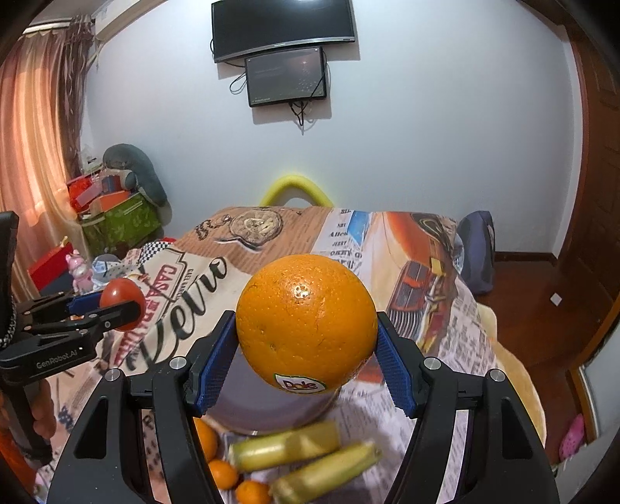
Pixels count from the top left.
<question>Measure the straight-line distance from the tomato located at (121, 290) to the green bin located at (119, 221). [centimeters] Answer in a sentence.</question>
<answer>I'd say 139.8 cm.</answer>
<question>Measure the straight-line distance from the large orange located at (305, 323) to the plate located at (267, 406). [centimeters] Answer in a sentence.</question>
<answer>I'd say 21.2 cm.</answer>
<question>Measure the straight-line distance from the point at (183, 257) to the point at (152, 315). [centimeters] Answer in a sentence.</question>
<answer>I'd say 17.0 cm.</answer>
<question>Measure the straight-line distance from the point at (344, 187) to the point at (312, 262). [centimeters] Answer in a sentence.</question>
<answer>I'd say 123.8 cm.</answer>
<question>Measure the straight-line distance from the point at (304, 355) to the point at (472, 367). [centimeters] Answer in a sentence.</question>
<answer>I'd say 29.5 cm.</answer>
<question>I want to know how far the point at (304, 355) is from the camera. [centimeters] Answer in a sentence.</question>
<answer>The depth is 8.4 cm.</answer>
<question>Who's closer to the camera, the large orange located at (305, 323) or the green bin located at (119, 221)? Answer in a sentence.</question>
<answer>The large orange is nearer.</answer>
<question>In this picture, how far from the camera is the point at (465, 230) (centimeters)? Tell me briefly.</question>
<answer>Depth: 110.9 cm.</answer>
